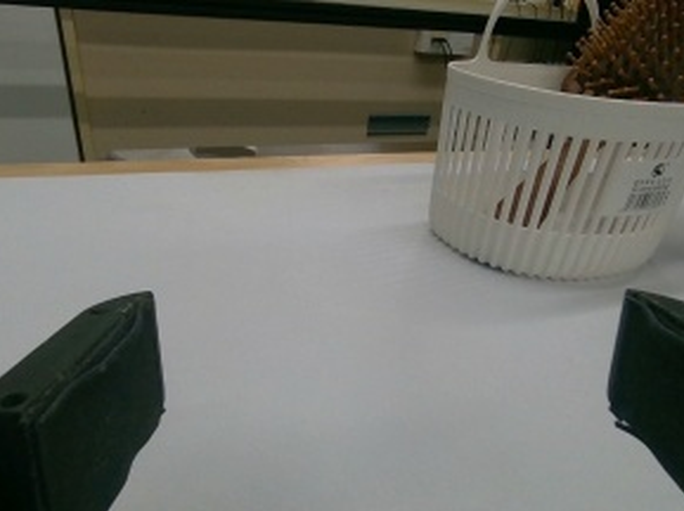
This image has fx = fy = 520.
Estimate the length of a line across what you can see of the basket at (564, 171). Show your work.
True span ≈ 14.2 cm
Edges: (444, 110), (676, 210)
Apparent span = √((676 − 444)² + (210 − 110)²) = 253 px
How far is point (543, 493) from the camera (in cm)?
16.8
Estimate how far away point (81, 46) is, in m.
1.187
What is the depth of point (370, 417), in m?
0.191
